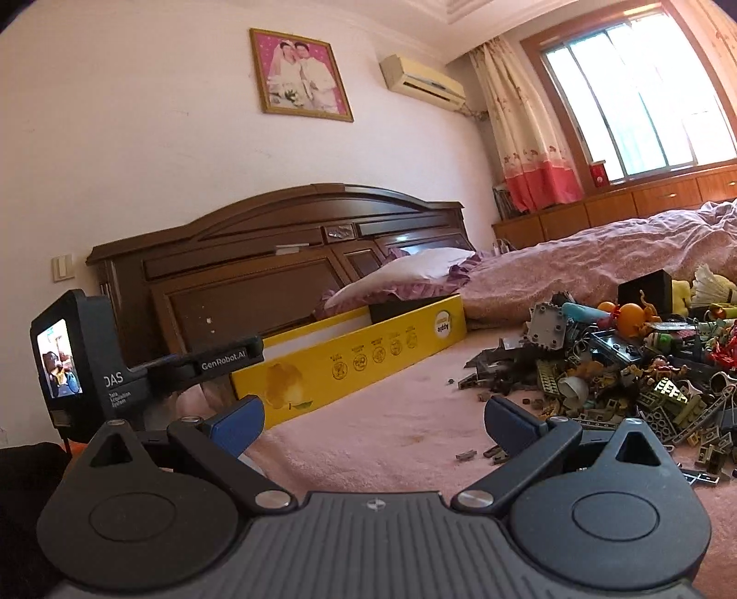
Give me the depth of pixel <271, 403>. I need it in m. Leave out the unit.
0.47
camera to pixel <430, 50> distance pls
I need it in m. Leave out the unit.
2.45
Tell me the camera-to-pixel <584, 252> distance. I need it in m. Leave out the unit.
0.64
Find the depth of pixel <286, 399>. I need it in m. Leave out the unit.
0.48
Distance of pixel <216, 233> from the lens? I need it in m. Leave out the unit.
1.21
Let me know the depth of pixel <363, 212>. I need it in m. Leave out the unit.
1.73
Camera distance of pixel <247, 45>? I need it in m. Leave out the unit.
1.37
